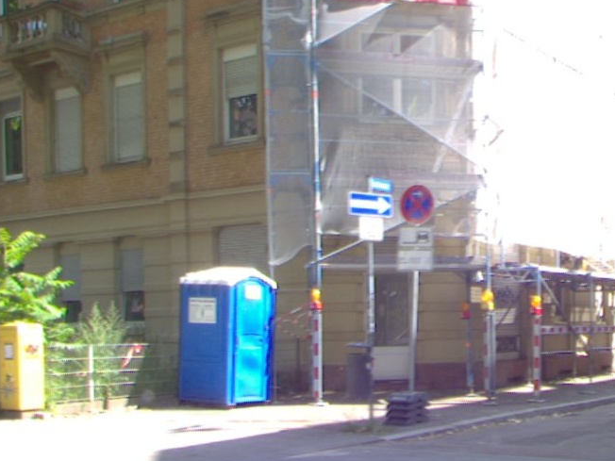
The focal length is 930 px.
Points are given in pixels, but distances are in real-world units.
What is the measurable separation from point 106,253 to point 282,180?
7.86 meters

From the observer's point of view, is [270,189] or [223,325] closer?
[223,325]

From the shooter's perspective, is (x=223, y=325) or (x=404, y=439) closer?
(x=404, y=439)

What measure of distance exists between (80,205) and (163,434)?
12.4 meters

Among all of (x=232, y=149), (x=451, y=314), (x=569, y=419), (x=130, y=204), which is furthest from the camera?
(x=130, y=204)

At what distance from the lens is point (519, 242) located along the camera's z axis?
18.2 meters

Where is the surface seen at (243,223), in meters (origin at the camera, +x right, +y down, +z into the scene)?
(-1.29, -0.10, 20.25)

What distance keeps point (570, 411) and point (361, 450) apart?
23.0 ft

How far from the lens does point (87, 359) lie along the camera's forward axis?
1538cm

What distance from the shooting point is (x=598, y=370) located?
24.5 metres

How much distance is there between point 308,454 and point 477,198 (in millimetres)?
7915

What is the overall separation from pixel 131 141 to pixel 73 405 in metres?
9.71

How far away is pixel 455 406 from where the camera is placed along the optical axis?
16.0 metres

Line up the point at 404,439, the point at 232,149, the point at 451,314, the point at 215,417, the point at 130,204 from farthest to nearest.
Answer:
the point at 130,204 > the point at 232,149 > the point at 451,314 > the point at 215,417 > the point at 404,439

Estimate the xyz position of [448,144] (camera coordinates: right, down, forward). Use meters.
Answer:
(2.59, -1.49, 16.86)

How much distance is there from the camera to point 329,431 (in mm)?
12596

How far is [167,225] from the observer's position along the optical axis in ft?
71.6

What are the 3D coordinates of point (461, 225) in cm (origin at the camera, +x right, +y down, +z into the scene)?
(325, -10, 1927)

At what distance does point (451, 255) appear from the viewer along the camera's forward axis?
63.1 feet

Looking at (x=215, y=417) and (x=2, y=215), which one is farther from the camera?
(x=2, y=215)

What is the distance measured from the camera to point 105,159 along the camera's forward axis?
23311 mm

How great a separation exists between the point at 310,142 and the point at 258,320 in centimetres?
312

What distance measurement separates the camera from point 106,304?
23021mm
